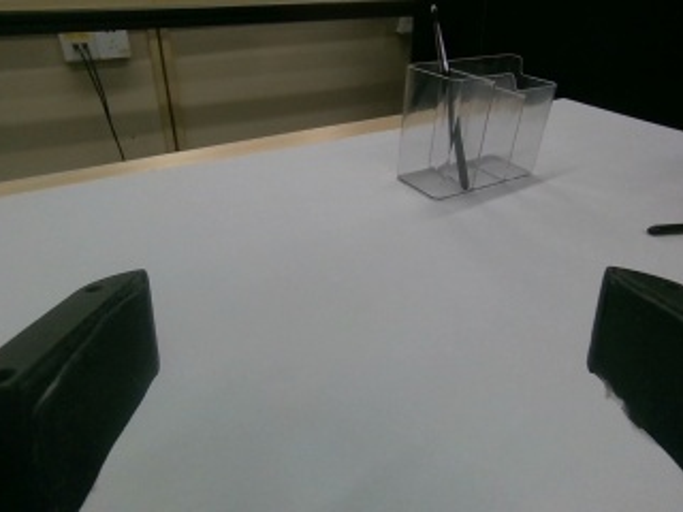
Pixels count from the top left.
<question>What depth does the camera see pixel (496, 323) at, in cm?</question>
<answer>Approx. 26.8 centimetres</answer>
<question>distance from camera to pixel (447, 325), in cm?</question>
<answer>Approx. 26.5 centimetres</answer>
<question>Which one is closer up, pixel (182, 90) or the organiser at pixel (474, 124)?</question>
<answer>The organiser at pixel (474, 124)</answer>
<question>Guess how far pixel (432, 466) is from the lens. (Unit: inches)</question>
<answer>Approx. 7.5 inches</answer>
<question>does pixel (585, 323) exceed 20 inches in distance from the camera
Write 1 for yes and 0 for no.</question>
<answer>0</answer>
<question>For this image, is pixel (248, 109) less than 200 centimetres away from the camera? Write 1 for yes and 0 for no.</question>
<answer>1</answer>
